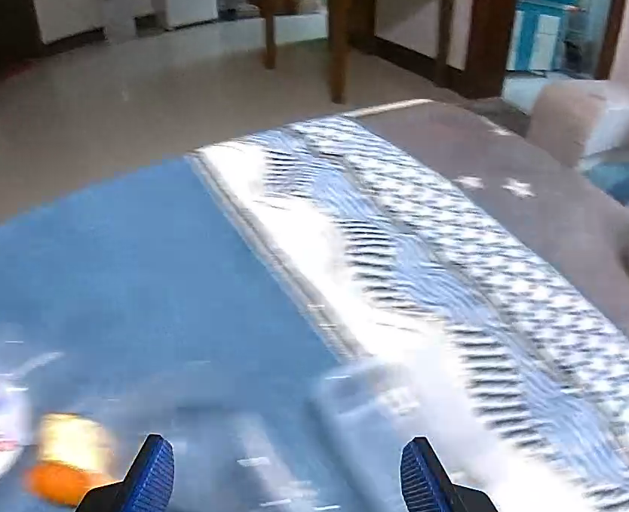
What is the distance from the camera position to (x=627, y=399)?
22.6 cm

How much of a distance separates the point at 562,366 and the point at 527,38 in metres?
3.234

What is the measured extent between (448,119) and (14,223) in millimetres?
459

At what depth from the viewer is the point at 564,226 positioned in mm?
349

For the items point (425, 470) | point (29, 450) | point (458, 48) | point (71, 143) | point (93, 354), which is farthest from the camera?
point (458, 48)

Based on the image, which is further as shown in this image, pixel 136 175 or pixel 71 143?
pixel 71 143

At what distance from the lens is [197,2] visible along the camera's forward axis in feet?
12.501

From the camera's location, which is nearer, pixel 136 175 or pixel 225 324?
pixel 225 324

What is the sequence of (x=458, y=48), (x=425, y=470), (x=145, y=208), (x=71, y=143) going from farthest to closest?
(x=458, y=48), (x=71, y=143), (x=145, y=208), (x=425, y=470)

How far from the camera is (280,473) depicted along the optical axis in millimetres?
197

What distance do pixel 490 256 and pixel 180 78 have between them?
9.130 ft

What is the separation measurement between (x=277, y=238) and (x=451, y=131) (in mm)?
262

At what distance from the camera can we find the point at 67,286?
290mm

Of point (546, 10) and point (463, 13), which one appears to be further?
point (546, 10)

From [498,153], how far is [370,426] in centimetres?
33.6

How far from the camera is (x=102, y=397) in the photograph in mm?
224

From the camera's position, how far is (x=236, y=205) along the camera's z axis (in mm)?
356

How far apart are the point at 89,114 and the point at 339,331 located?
2578 mm

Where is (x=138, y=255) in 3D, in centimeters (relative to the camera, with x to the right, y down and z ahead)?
(-12.4, -0.3, 31.3)

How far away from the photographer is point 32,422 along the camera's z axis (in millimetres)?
194

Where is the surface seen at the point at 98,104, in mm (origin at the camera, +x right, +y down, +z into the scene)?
(-1247, -936, 2440)

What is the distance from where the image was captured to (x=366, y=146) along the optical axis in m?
0.427

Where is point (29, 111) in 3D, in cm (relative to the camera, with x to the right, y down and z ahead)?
(-181.4, -101.2, 251.0)
